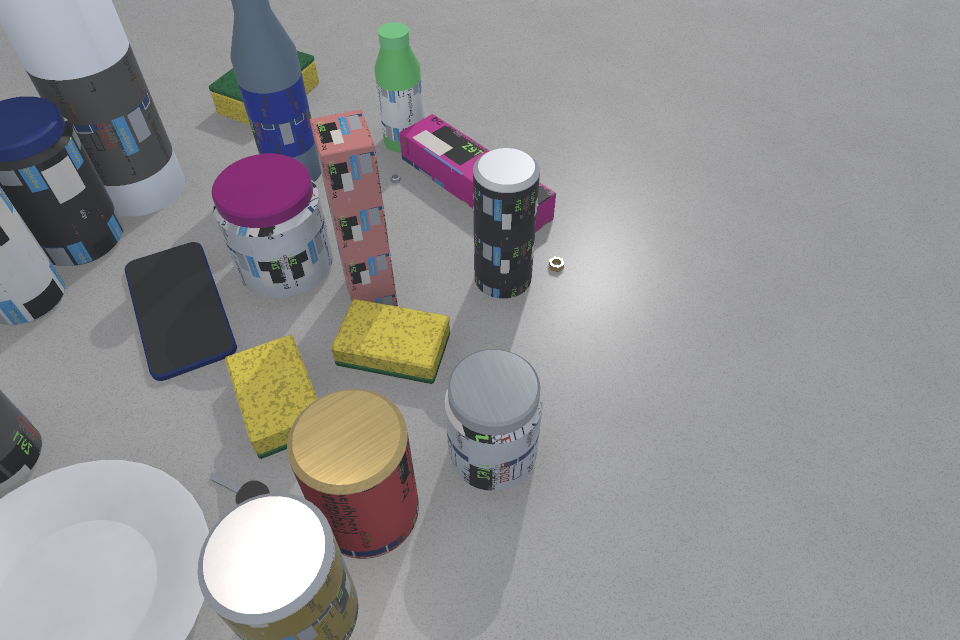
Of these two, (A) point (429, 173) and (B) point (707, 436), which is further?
(A) point (429, 173)

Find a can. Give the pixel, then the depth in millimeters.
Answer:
(504,221), 573 millimeters

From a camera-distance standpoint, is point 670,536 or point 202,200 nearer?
point 670,536

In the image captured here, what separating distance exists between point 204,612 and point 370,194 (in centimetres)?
31.5

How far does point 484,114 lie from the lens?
831 millimetres

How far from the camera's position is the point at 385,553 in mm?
499

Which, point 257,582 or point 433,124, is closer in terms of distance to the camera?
point 257,582

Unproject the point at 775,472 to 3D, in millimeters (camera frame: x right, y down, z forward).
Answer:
(224, 116, 542)

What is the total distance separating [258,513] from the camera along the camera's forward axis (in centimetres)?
40.7

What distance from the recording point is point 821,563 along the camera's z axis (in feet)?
1.64

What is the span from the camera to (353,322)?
0.60m

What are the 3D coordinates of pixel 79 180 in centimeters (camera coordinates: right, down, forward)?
(-35.2, -12.3, 62.8)

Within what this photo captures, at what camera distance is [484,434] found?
0.47 meters

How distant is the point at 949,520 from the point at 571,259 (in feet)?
1.20

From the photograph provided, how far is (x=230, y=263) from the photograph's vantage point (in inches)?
26.86

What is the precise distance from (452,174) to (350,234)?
0.19 meters

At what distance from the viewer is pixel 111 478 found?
1.721 feet

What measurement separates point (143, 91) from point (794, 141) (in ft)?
2.22
